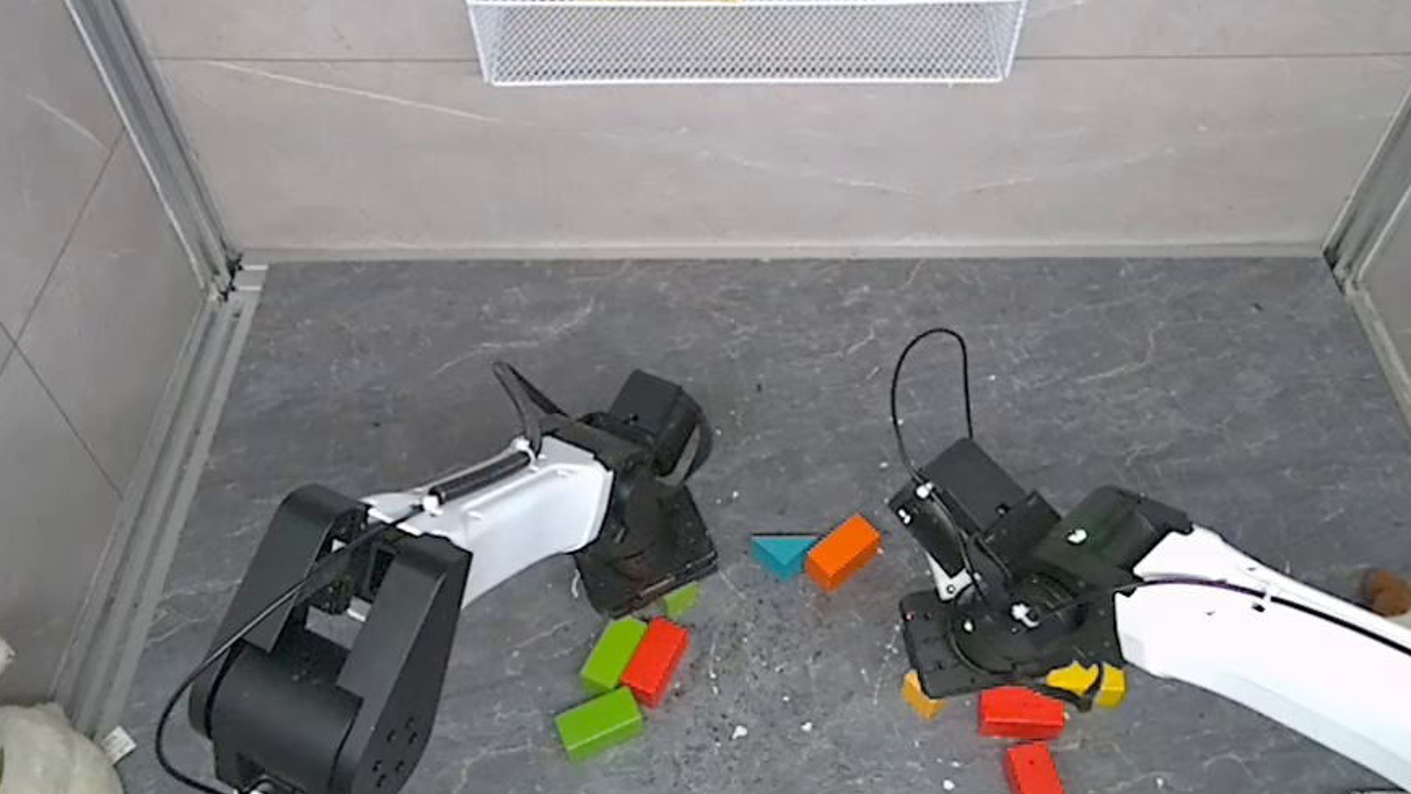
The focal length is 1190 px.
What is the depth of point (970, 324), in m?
1.175
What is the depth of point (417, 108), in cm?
112.7
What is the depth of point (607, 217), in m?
1.233
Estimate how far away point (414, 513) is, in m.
0.576
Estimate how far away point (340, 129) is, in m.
1.151
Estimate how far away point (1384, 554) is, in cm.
101.5
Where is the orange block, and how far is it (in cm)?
(847, 550), 98.1 cm
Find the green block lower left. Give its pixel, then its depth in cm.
(586, 729), 88.8 cm
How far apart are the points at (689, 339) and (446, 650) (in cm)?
64.8
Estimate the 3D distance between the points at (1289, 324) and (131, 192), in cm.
112.5
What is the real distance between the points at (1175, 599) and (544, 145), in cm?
79.0
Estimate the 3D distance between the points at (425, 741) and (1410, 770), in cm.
42.8
